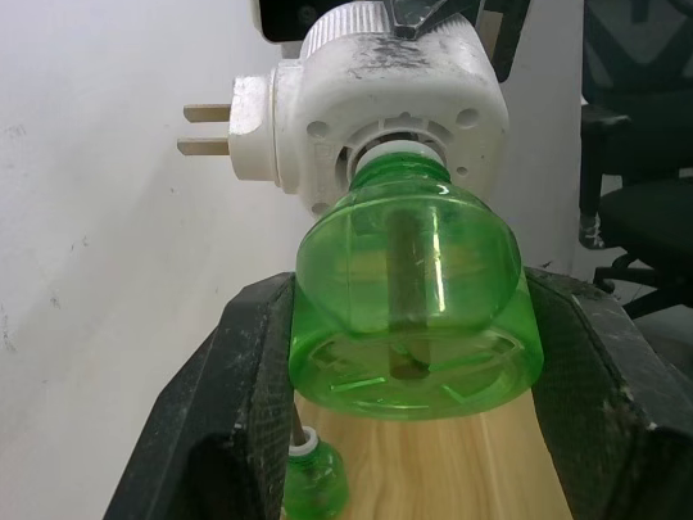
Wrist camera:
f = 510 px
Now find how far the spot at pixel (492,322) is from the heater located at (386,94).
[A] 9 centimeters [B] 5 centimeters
[B] 5 centimeters
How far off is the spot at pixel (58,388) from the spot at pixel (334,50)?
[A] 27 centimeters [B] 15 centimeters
[A] 27 centimeters
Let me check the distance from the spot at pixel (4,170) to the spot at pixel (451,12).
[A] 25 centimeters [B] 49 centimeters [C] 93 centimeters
[A] 25 centimeters
